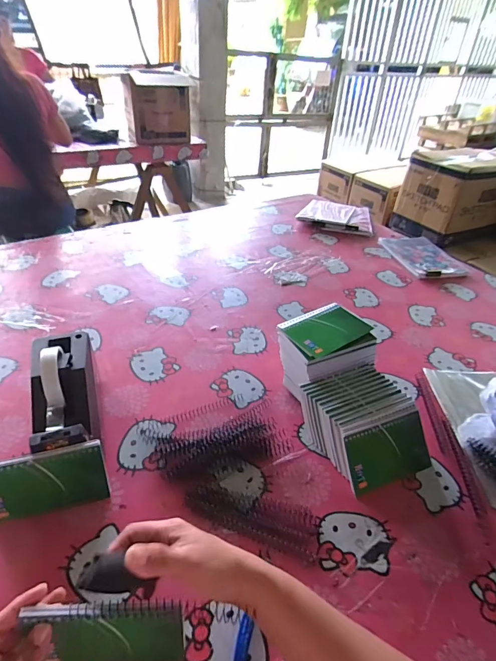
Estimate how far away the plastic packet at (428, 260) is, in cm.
108.3
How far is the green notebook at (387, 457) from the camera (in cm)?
51.4
